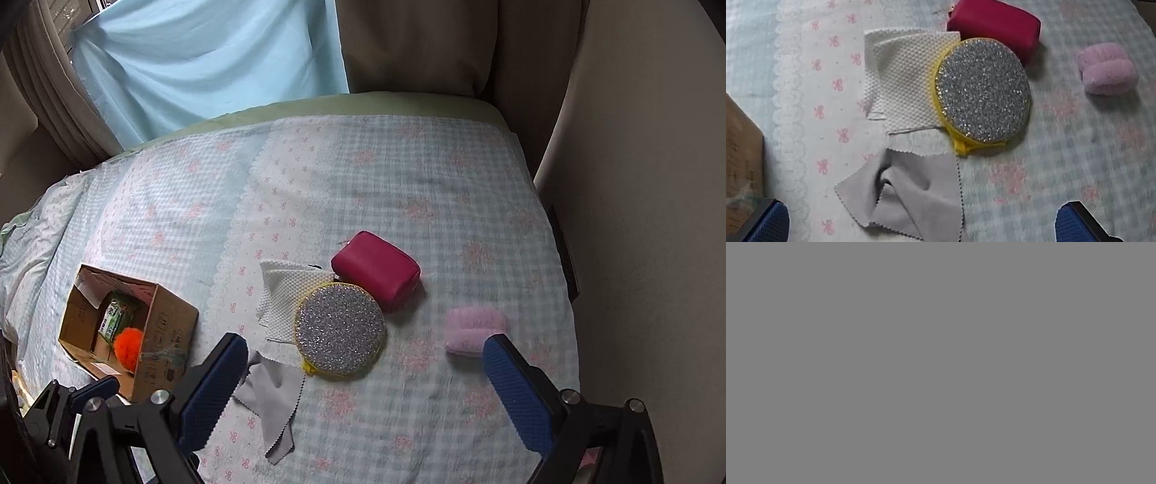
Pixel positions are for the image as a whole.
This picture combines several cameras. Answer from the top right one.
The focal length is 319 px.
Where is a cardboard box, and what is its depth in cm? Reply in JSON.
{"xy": [738, 147], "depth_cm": 24.6}
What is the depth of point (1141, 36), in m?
0.384
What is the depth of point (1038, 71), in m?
0.356
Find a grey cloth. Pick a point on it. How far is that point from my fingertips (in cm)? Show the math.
Where the fingertips would meet: at (923, 195), depth: about 13.1 cm
Grey cloth: at (919, 204), depth: about 28.4 cm
Ahead = object depth - fingertip depth = 28.4 - 13.1 = 15.3 cm
Right of the fingertips: about -0.4 cm
Down from the fingertips: about 5.0 cm
Distance = sqrt(ahead^2 + right^2 + down^2) = sqrt(15.3^2 + (-0.4)^2 + 5.0^2) = 16.1 cm
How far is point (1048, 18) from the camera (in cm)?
39.3
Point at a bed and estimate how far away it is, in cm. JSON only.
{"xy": [728, 13], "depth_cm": 38.8}
